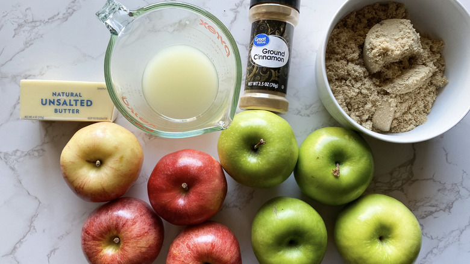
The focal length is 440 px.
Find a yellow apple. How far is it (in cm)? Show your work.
Location: (101, 161)
Edges: (67, 184), (137, 138)
Apparent size = √((137 - 67)² + (184 - 138)²) = 84 px
True size ≈ 7.5 cm
Depth = focal length × true size / apparent size = 440 × 7.5 / 84 = 39.3 cm
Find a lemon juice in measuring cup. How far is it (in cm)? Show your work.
Location: (180, 82)
Edges: (142, 79), (217, 85)
Apparent size = √((217 - 142)² + (85 - 79)²) = 75 px
True size ≈ 6.8 cm
Depth = focal length × true size / apparent size = 440 × 6.8 / 75 = 39.9 cm
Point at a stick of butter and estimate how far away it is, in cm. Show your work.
Location: (65, 101)
Edges: (20, 97), (114, 105)
Apparent size = √((114 - 20)² + (105 - 97)²) = 94 px
True size ≈ 9.0 cm
Depth = focal length × true size / apparent size = 440 × 9.0 / 94 = 42.1 cm
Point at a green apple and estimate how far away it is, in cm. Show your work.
Location: (258, 149)
Edges: (220, 132), (294, 165)
Apparent size = √((294 - 220)² + (165 - 132)²) = 81 px
True size ≈ 7.3 cm
Depth = focal length × true size / apparent size = 440 × 7.3 / 81 = 39.7 cm
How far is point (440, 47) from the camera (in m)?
0.43
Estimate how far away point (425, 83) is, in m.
0.42
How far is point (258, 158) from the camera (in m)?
0.40
